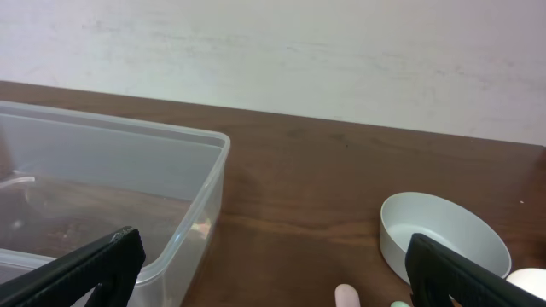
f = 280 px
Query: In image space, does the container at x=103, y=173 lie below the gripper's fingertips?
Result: No.
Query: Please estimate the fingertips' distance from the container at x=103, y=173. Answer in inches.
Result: The container at x=103, y=173 is located 13.2 in from the end effector's fingertips.
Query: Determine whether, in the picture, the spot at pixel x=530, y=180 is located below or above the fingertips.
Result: In the picture, the spot at pixel x=530, y=180 is above the fingertips.
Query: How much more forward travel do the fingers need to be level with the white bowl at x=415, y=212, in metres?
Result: The white bowl at x=415, y=212 lies ahead of the gripper tips, along the gripper axis, by 0.207 m.
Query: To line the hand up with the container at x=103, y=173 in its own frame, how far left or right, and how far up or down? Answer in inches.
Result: To center the container at x=103, y=173 on the tool axis, the gripper moves 8.5 in to the left and 3.9 in down.
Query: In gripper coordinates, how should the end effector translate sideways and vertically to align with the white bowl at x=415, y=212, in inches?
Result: To center the white bowl at x=415, y=212 on the tool axis, the gripper moves 7.0 in to the right and 5.4 in down.
